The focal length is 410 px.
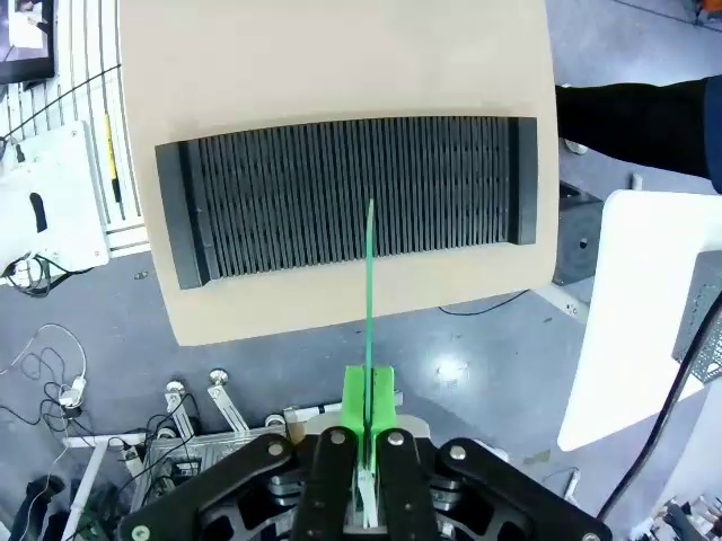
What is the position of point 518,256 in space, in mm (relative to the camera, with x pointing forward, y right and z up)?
(592, 245, 40)

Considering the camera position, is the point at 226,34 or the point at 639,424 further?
the point at 639,424

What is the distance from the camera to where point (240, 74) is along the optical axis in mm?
434

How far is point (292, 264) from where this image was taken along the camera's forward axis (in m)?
0.509

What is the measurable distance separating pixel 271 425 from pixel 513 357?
1.151m

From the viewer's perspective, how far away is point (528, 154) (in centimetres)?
49.2

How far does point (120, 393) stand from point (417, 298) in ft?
4.953

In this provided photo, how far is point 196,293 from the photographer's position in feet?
1.699

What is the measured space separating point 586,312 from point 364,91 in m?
0.662

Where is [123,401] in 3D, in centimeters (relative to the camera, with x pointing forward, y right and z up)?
(149.8, -103.1, -52.2)

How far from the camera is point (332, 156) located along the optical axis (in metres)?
0.472

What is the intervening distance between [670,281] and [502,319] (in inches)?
40.33

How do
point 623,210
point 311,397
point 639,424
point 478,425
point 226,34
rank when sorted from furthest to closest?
point 639,424
point 478,425
point 311,397
point 623,210
point 226,34

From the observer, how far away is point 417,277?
0.569 metres

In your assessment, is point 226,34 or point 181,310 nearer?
point 226,34

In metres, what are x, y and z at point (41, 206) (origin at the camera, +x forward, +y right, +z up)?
(0.425, -0.439, 0.104)

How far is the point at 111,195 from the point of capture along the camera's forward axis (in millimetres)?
565

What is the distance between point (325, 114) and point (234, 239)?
0.633 feet

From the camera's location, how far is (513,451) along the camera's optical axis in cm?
206.9

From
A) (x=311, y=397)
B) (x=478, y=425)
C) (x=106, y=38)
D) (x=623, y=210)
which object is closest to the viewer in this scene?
(x=106, y=38)

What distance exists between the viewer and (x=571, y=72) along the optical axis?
1.378m

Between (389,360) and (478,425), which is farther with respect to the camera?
(478,425)

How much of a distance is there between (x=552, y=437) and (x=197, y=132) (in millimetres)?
2414
